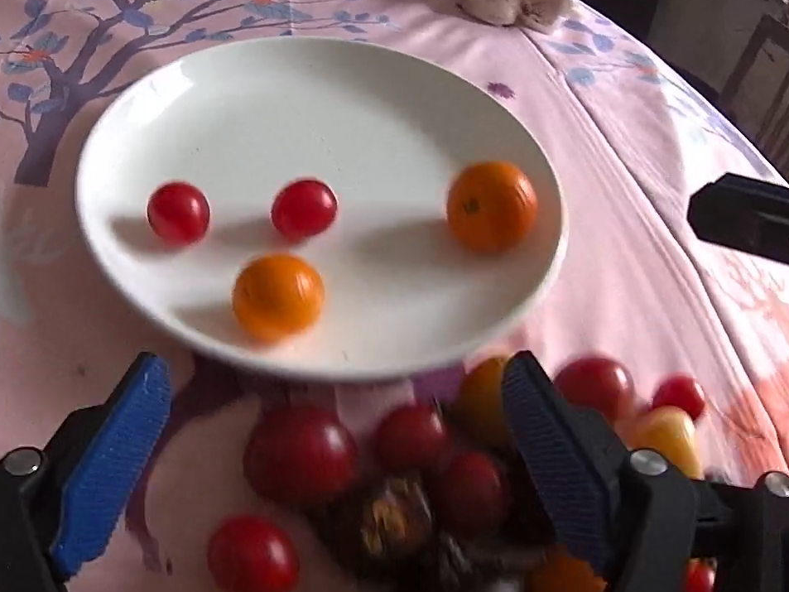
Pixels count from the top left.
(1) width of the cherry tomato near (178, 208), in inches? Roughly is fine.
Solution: 1 in.
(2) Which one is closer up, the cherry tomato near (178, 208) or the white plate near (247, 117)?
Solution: The cherry tomato.
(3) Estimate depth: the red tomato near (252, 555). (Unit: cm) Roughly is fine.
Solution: 14 cm.
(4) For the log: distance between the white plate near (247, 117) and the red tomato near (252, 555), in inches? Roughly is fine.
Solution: 10 in.
